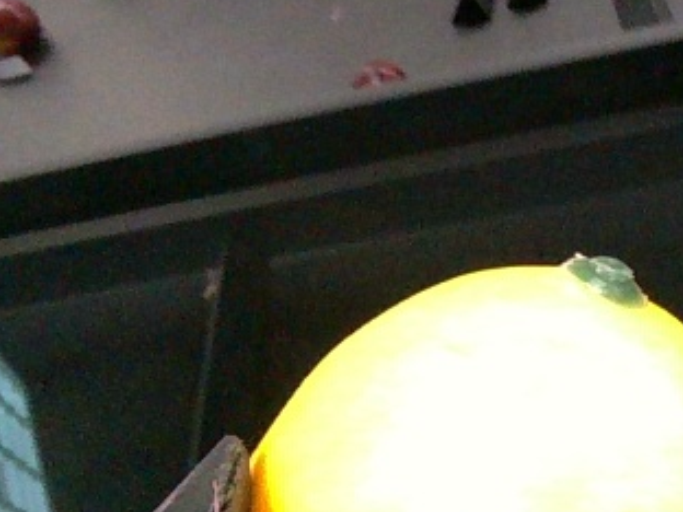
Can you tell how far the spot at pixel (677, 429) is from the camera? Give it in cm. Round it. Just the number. 8
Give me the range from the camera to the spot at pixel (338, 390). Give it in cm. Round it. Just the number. 9
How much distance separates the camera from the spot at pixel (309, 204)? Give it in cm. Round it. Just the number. 80
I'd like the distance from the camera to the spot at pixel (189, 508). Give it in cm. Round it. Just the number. 8
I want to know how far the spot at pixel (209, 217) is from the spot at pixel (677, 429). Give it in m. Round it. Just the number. 0.75
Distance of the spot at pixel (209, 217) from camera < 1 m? Yes.
